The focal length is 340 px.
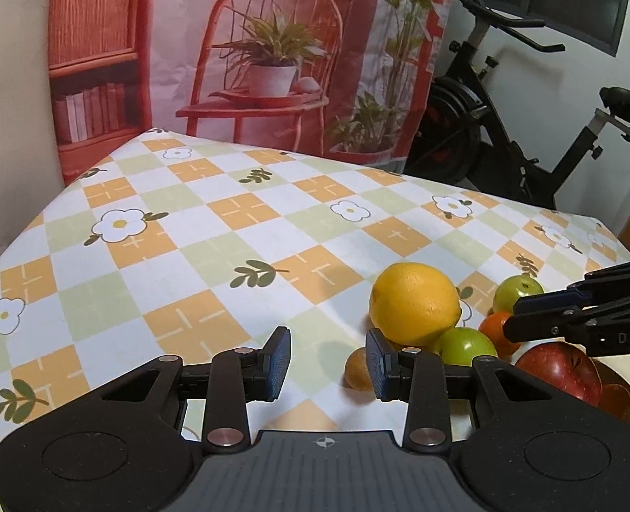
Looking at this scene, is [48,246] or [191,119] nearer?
[48,246]

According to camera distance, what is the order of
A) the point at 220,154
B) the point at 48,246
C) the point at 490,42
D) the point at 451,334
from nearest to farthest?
1. the point at 451,334
2. the point at 48,246
3. the point at 220,154
4. the point at 490,42

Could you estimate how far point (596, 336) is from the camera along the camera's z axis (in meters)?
0.135

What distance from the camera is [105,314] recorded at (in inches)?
8.36

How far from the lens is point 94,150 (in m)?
0.595

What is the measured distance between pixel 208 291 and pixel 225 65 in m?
0.659

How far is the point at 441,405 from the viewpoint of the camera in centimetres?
7.0

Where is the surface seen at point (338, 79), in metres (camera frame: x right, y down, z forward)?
(0.066, -0.525, 0.928)

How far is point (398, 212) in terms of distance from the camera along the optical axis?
0.394 meters

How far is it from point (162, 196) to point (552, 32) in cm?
161.8

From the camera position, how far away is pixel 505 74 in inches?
48.73

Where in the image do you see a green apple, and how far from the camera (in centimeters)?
[466, 345], 18.8 centimeters

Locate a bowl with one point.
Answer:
[627,397]

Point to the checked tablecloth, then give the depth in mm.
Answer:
(223, 238), 303 mm

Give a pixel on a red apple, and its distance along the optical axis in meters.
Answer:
(558, 369), 0.153 meters

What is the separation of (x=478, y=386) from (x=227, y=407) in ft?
0.212

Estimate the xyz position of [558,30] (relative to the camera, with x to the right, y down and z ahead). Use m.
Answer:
(1.095, -1.031, 1.007)

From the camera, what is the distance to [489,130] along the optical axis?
3.840 feet

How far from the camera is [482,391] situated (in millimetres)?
76

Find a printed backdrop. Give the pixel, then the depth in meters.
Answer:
[264,49], 0.727 meters

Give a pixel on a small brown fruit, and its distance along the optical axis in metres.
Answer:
(356, 375), 0.191 metres

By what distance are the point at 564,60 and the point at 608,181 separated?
1.795 feet
